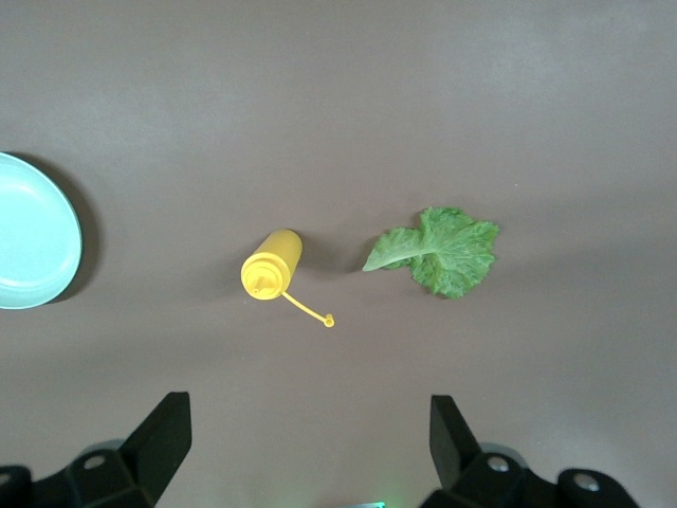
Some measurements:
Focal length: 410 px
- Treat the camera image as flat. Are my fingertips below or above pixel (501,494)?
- Above
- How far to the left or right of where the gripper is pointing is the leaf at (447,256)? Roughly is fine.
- Right by 15 cm
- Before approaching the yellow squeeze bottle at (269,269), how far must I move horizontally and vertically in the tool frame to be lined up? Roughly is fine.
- Left by 5 cm and up by 2 cm
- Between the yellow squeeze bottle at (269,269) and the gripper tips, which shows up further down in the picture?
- The gripper tips
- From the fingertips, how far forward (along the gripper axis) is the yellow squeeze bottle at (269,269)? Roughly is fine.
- About 22 cm
